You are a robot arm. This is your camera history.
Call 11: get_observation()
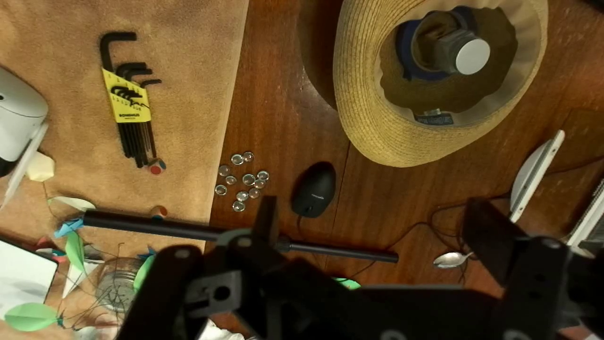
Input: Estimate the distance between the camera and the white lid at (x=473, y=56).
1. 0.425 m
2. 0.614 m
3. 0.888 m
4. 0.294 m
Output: 1.
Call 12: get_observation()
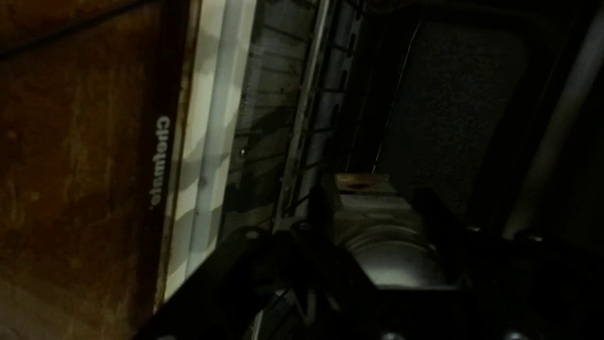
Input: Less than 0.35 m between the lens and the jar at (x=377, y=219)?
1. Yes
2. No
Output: 1.
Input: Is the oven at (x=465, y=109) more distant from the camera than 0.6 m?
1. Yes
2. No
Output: 2.
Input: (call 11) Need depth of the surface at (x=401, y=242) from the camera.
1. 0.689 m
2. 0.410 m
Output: 1.
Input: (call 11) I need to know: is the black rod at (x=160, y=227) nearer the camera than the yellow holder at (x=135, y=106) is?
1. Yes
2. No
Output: 2.
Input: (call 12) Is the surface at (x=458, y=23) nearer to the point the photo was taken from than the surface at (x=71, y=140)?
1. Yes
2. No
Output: 2.
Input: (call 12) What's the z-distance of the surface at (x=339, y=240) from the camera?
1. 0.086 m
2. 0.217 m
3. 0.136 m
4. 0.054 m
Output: 3.
